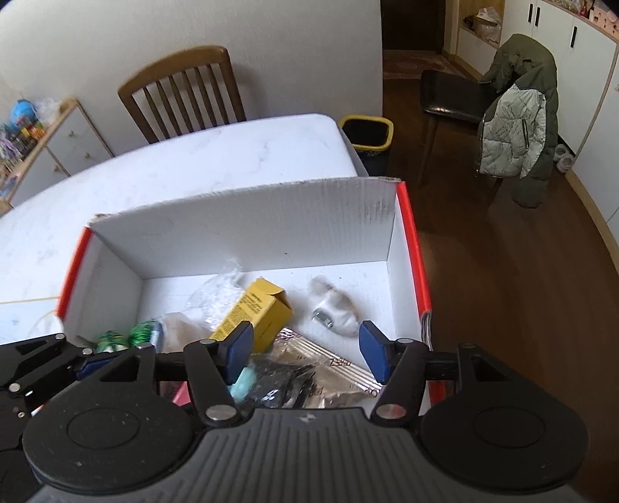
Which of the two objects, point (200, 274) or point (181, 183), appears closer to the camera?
point (200, 274)

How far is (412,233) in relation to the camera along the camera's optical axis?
16.2 centimetres

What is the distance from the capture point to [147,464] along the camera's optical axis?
0.118 feet

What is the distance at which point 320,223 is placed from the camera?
0.225 metres

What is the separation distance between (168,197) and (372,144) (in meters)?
0.977

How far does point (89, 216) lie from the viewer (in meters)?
0.389

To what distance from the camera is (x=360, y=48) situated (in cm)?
87.4

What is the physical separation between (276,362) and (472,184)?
1427 mm

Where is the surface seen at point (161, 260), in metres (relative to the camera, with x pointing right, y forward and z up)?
(-0.147, 0.269, -0.003)

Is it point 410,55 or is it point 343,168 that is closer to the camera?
point 343,168

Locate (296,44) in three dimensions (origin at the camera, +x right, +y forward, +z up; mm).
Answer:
(-37, 846, 779)

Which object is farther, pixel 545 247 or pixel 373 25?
pixel 545 247

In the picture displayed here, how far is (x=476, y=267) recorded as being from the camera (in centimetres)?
103.9

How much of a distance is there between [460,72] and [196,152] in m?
2.527

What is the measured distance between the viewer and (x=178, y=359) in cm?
8.4

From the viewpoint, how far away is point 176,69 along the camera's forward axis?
30.27 inches

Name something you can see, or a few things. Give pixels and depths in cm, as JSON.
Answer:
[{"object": "jacket", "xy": [518, 120], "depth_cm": 70.7}, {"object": "white cardboard box", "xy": [248, 228], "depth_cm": 23.1}, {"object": "yellow-rimmed bin", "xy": [368, 134], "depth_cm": 113.4}, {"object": "wooden chair", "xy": [182, 93], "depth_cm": 88.7}, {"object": "small white plush toy", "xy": [335, 310], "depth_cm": 24.2}, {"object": "silvery foil pack", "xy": [333, 362], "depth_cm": 20.1}]

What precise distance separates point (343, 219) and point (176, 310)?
19.2 cm
